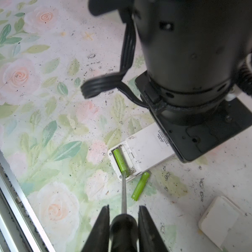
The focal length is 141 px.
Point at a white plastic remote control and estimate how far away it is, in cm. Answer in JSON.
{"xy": [146, 150], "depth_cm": 21.8}
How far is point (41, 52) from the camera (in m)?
0.325
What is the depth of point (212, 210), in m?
0.199
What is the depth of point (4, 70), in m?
0.313
